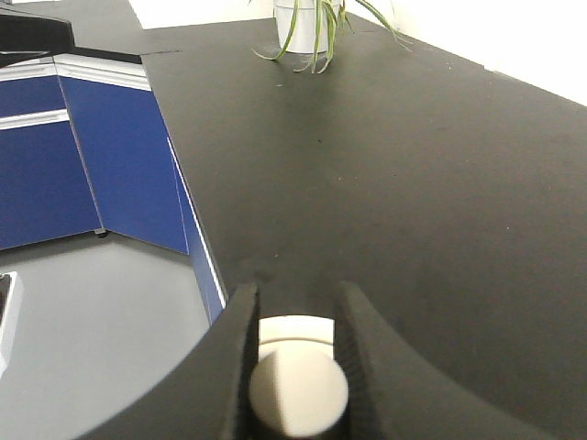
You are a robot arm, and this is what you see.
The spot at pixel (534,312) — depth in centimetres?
42.4 cm
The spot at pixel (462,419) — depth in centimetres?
6.6 cm
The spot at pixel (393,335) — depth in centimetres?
9.2 cm
